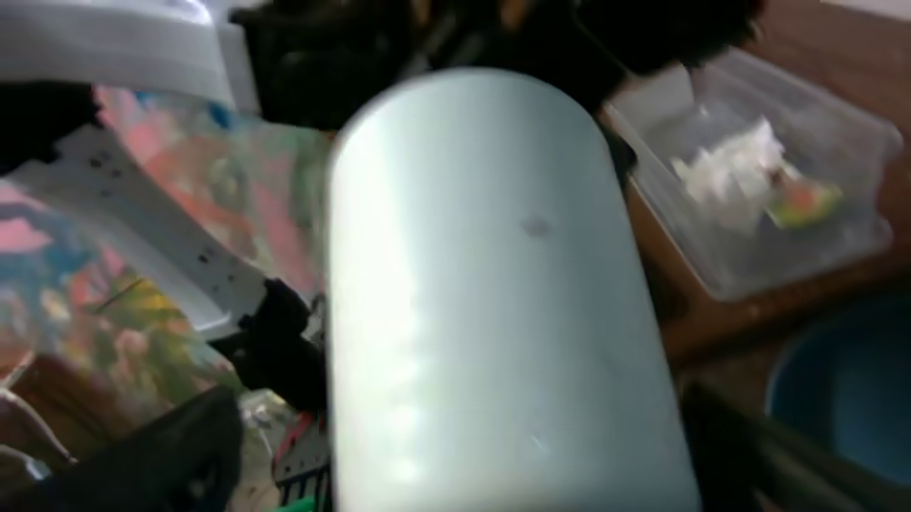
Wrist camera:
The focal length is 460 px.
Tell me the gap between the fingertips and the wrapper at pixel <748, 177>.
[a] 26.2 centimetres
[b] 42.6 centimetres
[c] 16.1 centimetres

[b] 42.6 centimetres

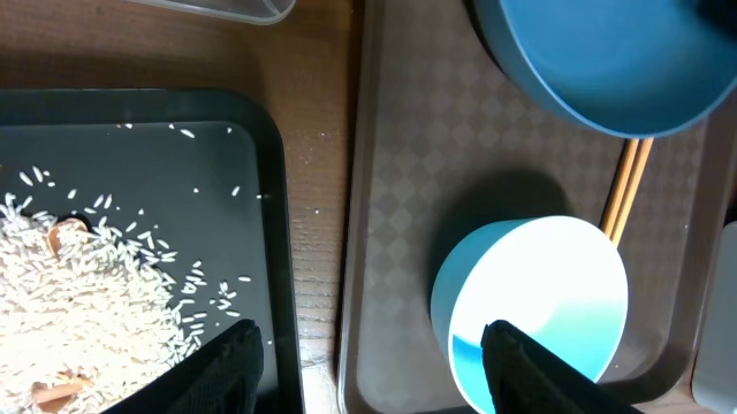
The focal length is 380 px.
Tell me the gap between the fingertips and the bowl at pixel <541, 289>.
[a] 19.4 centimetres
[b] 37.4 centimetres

[a] 19.4 centimetres

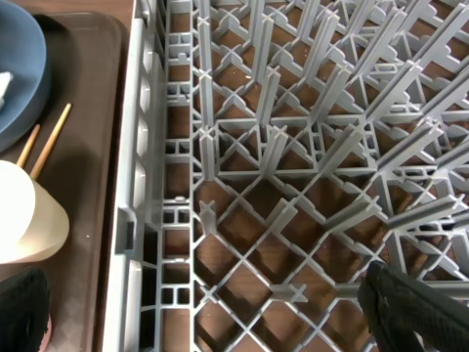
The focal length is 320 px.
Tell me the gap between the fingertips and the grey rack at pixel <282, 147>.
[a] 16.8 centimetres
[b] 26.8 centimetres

[a] 16.8 centimetres

